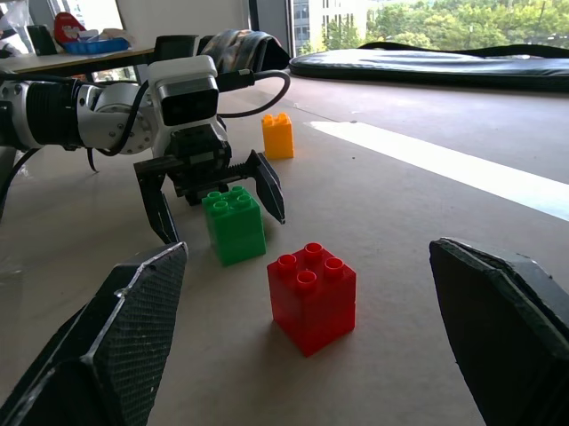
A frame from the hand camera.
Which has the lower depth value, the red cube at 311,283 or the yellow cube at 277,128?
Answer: the red cube
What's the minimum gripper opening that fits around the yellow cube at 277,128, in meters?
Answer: ~0.030 m
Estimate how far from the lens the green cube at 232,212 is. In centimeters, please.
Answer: ~22.1 cm
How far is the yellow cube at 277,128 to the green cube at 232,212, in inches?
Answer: ~6.6 in
